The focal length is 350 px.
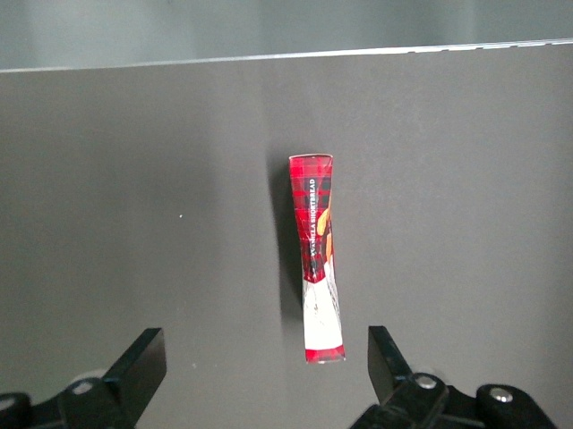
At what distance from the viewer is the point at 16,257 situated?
44.9 cm

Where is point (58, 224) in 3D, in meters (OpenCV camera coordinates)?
(-0.295, 0.007, 0.442)

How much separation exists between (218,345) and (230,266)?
0.363 feet

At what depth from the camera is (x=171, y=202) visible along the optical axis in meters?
0.436

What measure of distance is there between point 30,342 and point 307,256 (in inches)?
16.22

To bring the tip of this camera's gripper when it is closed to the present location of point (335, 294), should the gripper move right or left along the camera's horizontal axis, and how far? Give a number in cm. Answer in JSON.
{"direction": "right", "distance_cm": 6.6}

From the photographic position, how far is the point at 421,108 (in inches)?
16.35

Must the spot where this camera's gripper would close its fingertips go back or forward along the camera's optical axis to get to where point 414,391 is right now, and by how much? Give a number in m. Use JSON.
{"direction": "back", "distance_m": 0.064}

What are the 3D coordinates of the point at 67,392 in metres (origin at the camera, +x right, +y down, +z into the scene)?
(-0.066, 0.051, 0.102)

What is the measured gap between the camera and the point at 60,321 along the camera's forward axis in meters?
0.461

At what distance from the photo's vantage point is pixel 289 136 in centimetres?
42.2

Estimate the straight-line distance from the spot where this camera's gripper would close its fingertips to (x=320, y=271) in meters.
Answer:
0.173

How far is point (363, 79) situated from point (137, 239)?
0.343m

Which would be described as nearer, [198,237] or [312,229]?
[312,229]

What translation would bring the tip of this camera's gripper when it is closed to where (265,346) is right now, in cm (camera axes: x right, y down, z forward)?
(-1.9, 11.7, 29.9)

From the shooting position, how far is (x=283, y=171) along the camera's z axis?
16.84 inches

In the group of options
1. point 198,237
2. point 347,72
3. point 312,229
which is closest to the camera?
point 312,229

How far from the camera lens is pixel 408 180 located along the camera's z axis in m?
0.428

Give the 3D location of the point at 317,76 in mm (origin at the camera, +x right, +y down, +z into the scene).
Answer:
(33, -170, 411)

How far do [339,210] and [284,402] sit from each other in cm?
27.5

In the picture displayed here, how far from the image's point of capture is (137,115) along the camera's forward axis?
0.421 metres

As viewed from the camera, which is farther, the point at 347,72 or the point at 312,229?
the point at 347,72

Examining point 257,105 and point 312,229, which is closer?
point 312,229

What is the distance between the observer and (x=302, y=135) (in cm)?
42.1

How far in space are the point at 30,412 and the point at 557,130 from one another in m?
0.536

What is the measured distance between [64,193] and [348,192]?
14.11 inches

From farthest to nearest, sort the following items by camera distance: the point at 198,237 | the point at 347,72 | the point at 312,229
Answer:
the point at 198,237 → the point at 347,72 → the point at 312,229
